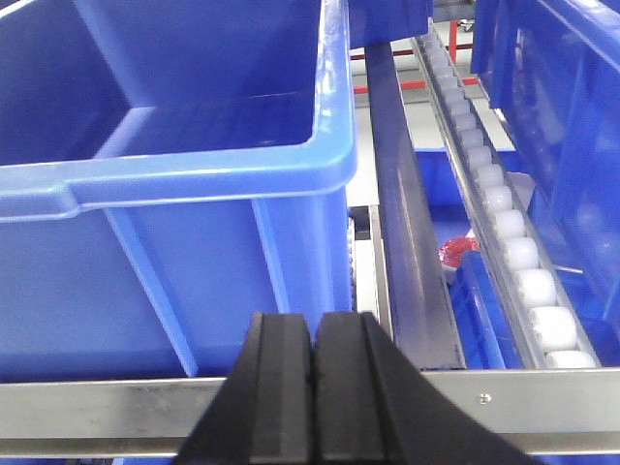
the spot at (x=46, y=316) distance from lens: 0.28 m.
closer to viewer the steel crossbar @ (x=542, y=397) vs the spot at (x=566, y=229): The steel crossbar @ (x=542, y=397).
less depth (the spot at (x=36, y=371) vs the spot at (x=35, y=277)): The spot at (x=35, y=277).
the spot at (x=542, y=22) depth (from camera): 0.39 m.
